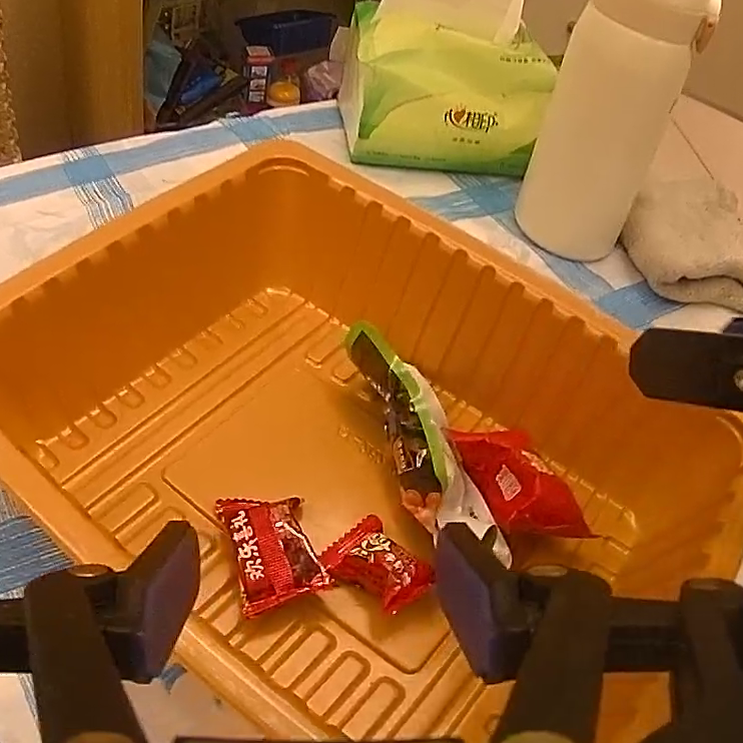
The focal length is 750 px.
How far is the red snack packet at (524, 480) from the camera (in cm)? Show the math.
Physical size ≈ 2.8 cm
Edge pixels: (486, 502), (547, 468)
Apparent size = √((547 − 486)² + (502 − 468)²) = 70 px
Distance from the camera = focal length × physical size ÷ apparent size = 750 × 2.8 ÷ 70 = 30.0 cm
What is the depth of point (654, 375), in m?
0.196
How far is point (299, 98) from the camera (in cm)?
107.3
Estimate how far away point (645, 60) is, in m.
0.341
